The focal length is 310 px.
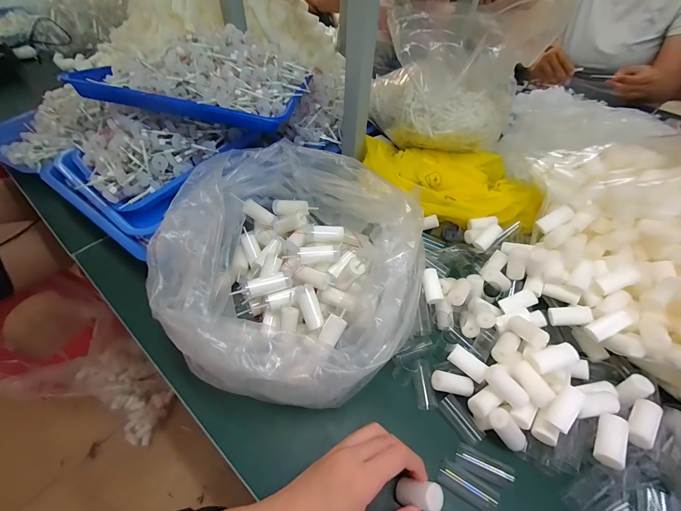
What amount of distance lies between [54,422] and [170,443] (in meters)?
0.828

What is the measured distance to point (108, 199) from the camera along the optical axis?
1.472 ft

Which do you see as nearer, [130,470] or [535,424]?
[535,424]

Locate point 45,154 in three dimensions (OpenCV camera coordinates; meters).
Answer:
(-0.526, -0.180, 0.553)

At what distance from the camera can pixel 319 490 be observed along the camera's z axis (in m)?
0.245

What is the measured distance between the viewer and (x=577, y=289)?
1.250 ft

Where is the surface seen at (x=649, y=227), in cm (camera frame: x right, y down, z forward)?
(38.8, -3.4, 39.0)

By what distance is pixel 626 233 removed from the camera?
0.397 meters

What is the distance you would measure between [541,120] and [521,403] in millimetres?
550

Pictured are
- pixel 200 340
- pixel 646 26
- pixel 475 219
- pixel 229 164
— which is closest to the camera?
pixel 200 340

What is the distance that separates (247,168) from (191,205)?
0.106 m

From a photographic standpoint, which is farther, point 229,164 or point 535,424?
point 229,164

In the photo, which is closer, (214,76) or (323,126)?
(214,76)

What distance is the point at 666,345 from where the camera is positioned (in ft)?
1.031

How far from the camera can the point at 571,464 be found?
28.6cm

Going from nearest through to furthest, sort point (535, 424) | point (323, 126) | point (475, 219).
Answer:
point (535, 424)
point (475, 219)
point (323, 126)

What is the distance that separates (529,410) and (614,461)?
6.8 cm

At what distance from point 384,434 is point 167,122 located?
527 millimetres

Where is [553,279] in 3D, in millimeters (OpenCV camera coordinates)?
(267, 31, 390)

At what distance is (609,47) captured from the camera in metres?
0.992

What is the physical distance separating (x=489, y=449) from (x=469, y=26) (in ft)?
2.415

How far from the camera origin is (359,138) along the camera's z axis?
536 mm

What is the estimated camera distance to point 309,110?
1.966 feet
